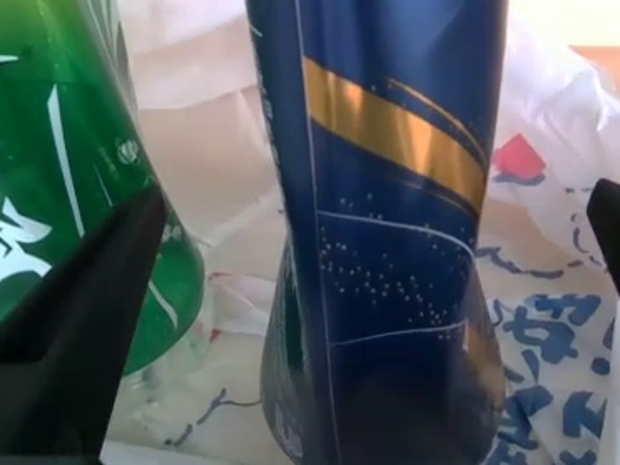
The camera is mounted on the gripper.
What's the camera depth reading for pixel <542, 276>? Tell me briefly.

The depth of pixel <542, 276> is 207 millimeters.

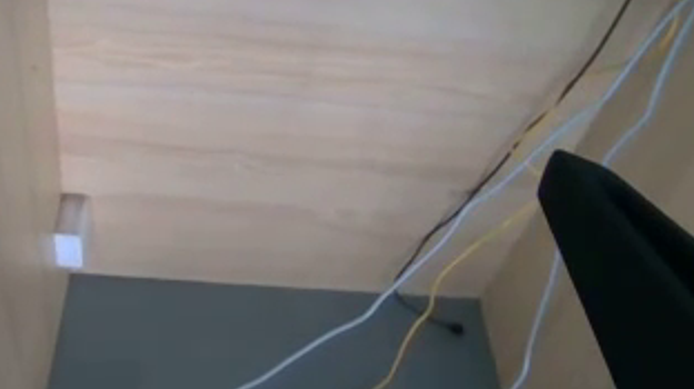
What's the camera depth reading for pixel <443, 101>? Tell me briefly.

The depth of pixel <443, 101> is 1088 millimeters.

